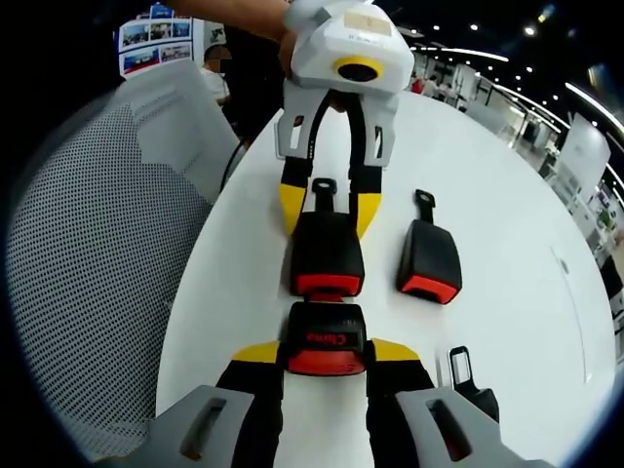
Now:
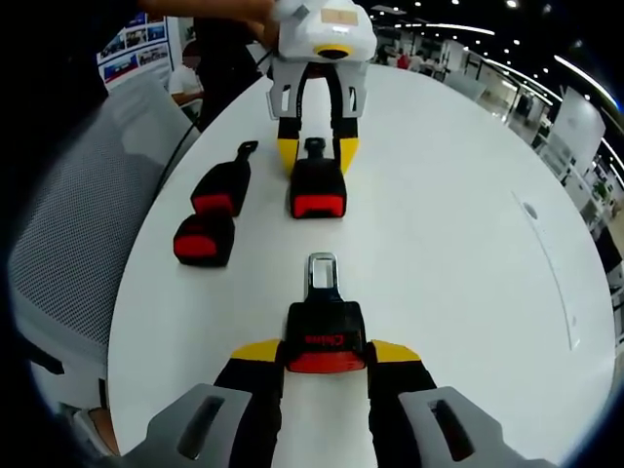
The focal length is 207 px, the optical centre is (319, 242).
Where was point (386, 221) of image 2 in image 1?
[485, 300]
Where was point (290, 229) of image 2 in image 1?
[413, 316]
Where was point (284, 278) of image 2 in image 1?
hidden
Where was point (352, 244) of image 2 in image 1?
[467, 328]
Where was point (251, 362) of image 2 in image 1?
on the gripper
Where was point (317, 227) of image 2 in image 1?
[437, 312]
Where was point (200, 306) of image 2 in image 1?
[318, 420]
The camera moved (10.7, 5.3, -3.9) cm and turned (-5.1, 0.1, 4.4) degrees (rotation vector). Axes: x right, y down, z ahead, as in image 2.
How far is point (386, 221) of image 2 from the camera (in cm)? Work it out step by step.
In image 1: (485, 300)
Lens distortion: too large to triangulate
Estimated depth ≈ 20.0 cm
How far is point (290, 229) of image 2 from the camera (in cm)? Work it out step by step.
In image 1: (413, 316)
Lens distortion: too large to triangulate
Estimated depth ≈ 19.2 cm
